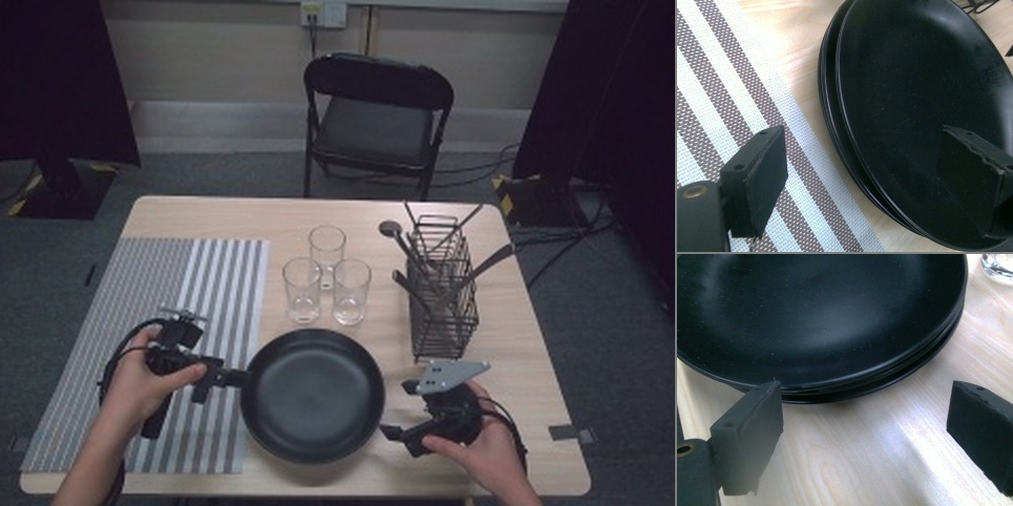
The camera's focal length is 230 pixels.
Report the depth value at the striped placemat near (686, 105). A rough figure will do.
Answer:
13 cm
Report the depth value at the spot at (917, 105). A rough figure will do.
Answer:
20 cm
Report the depth value at the spot at (933, 106). A rough figure will do.
Answer:
21 cm
Report the depth value at the spot at (911, 59). A rough figure will do.
Answer:
21 cm
Report the depth value at the spot at (889, 98). A rough figure will do.
Answer:
18 cm
Report the depth value at the spot at (925, 70). A rough figure will do.
Answer:
21 cm
What is the direct line distance between the spot at (775, 57) and the striped placemat near (686, 105)? A rough figure will do.
Answer:
7 cm
